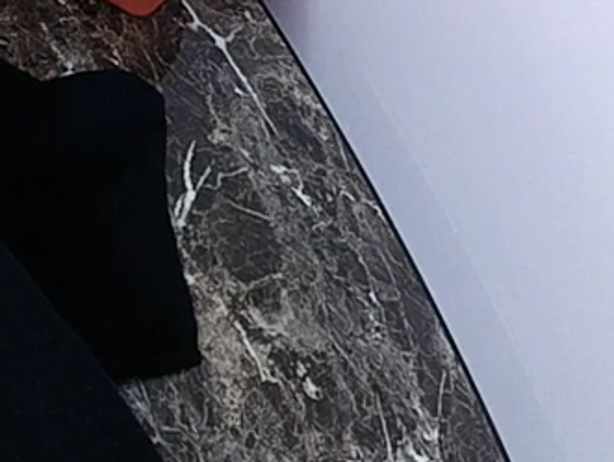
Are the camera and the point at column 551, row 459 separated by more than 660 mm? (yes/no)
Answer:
no
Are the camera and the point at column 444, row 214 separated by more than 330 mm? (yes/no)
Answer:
yes
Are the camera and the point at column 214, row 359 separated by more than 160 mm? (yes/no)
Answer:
yes
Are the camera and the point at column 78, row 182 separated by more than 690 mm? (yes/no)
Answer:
no
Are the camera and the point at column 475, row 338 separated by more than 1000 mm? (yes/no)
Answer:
no
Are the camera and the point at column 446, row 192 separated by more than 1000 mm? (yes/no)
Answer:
no
